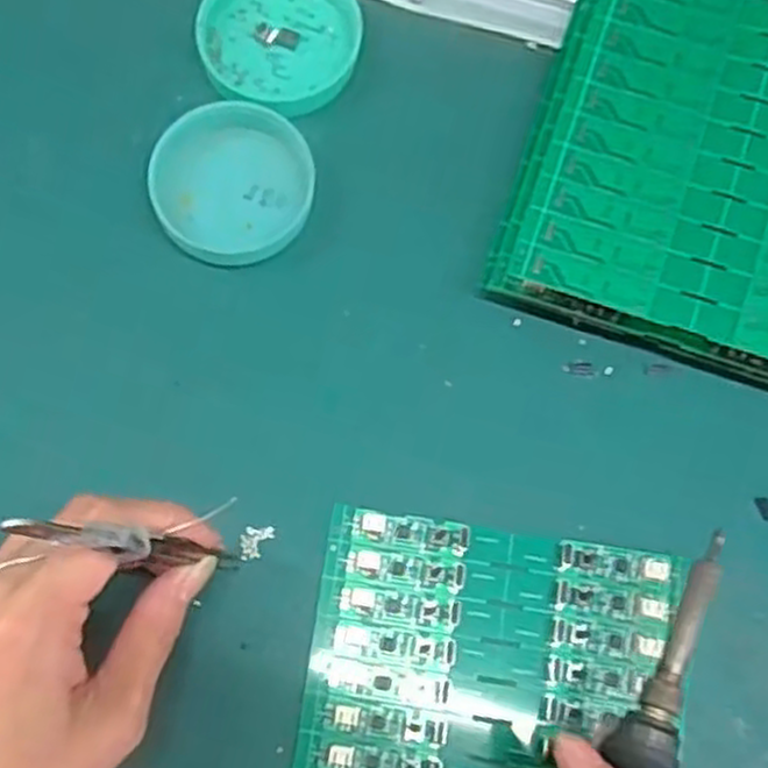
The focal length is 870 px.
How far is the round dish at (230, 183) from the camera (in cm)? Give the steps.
Edges: (146, 183), (315, 183)
Actual span ≈ 6.7 cm
Span in the image = 315 − 146 = 169 px
Distance = focal length × actual span ÷ span in the image = 870 × 6.7 ÷ 169 = 34.5 cm
